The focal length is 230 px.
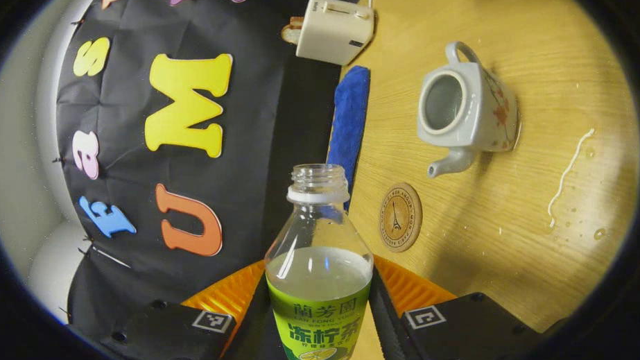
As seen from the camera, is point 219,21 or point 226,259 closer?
point 219,21

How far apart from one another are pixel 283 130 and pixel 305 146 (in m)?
0.082

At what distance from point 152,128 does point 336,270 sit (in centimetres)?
68.1

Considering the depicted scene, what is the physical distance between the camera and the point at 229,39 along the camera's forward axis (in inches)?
17.70

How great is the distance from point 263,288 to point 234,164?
1.738ft

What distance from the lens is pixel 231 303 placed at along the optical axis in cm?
8.3

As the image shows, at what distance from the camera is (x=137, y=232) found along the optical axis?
64.4 cm

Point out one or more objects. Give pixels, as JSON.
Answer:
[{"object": "coaster", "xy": [400, 217]}, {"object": "water bottle", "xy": [319, 267]}, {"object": "teapot", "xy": [465, 107]}]

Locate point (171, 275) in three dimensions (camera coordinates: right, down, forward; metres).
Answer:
(-0.608, 0.464, 0.679)

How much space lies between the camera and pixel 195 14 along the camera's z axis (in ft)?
1.292

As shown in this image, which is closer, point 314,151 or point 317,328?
point 317,328

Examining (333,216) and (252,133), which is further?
(252,133)

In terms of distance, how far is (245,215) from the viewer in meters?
0.640

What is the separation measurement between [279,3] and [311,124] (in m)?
0.446

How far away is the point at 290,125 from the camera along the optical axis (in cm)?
56.6

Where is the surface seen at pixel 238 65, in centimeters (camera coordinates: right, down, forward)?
(-21.9, -34.4, 48.3)

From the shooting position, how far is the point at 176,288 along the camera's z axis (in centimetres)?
68.2

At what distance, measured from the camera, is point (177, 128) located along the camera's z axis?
51.4 cm
